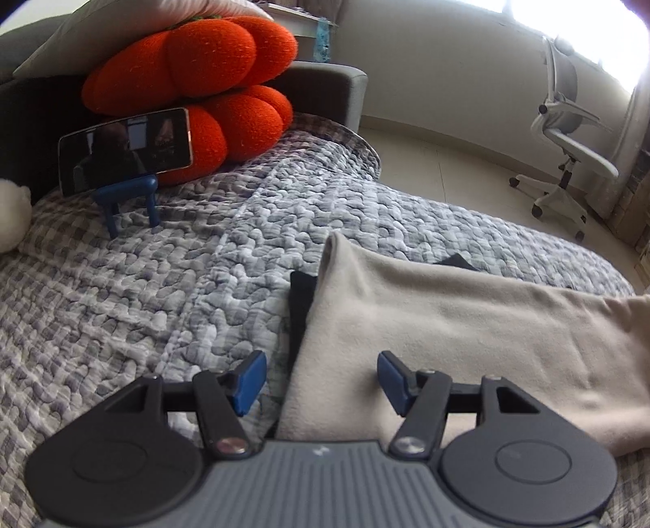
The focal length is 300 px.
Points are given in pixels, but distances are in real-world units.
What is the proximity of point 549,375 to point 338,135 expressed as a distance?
1.820 ft

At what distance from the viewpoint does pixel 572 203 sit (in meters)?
1.28

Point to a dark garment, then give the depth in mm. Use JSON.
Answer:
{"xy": [300, 308], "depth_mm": 197}

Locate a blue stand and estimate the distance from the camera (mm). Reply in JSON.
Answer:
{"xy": [127, 190], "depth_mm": 270}

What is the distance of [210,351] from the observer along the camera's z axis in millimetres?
197

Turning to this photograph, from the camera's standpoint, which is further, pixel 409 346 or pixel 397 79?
pixel 397 79

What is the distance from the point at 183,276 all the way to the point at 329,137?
443mm

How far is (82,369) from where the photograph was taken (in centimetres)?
18.4

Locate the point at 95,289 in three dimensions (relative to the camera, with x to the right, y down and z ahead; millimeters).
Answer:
(-223, 4, 241)

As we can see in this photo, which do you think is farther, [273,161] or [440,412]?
[273,161]

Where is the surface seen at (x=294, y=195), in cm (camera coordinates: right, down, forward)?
(-3.1, -10.6, 34.8)

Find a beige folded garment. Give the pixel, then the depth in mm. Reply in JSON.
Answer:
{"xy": [466, 325], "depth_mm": 203}

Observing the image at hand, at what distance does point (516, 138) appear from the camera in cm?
163.9

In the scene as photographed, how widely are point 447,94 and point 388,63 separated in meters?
0.45

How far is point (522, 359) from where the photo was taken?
186 millimetres

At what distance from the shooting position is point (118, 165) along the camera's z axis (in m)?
0.27

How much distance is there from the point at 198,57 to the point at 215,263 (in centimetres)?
27.0

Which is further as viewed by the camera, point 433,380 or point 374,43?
point 374,43

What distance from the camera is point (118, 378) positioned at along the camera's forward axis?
0.602ft

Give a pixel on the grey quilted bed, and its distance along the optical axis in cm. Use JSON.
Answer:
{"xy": [162, 284], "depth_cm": 25.2}

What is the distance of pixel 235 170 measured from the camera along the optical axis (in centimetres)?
40.3
